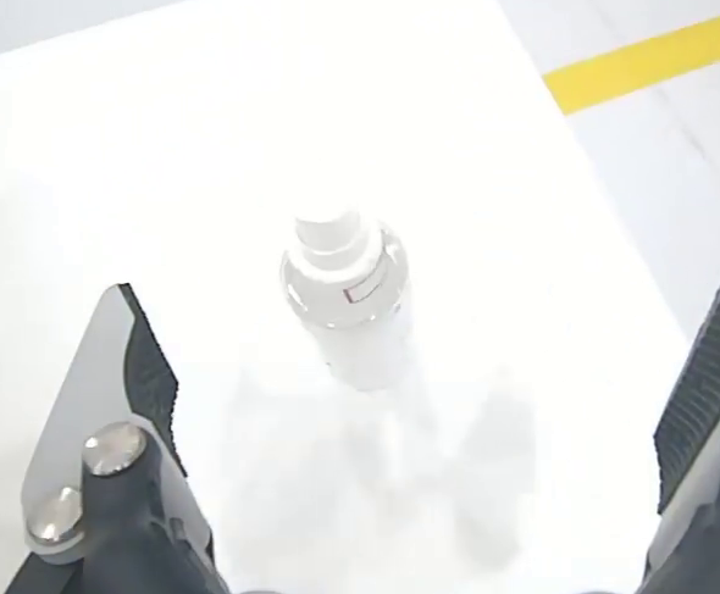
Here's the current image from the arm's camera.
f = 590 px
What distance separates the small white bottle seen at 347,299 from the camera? About 6.9 inches.
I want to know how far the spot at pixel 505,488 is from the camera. About 9.8 inches.
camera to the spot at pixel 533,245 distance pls About 10.9 inches.
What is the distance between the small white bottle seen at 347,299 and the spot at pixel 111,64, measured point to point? About 9.8 inches.
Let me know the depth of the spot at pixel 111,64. About 13.4 inches.
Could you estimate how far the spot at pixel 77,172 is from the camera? About 12.6 inches.
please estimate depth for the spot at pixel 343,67 About 12.6 inches.
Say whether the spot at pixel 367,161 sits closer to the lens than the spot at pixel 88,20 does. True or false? True.
